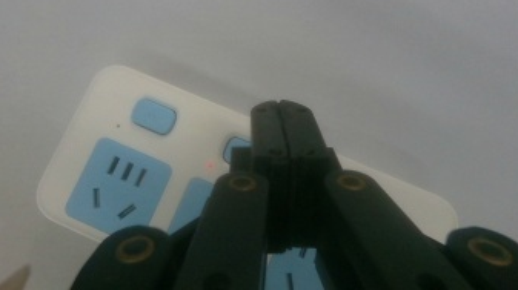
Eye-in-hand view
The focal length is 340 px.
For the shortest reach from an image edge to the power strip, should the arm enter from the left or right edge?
Left
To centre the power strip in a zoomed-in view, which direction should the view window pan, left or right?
Left
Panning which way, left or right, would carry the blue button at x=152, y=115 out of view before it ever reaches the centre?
Right
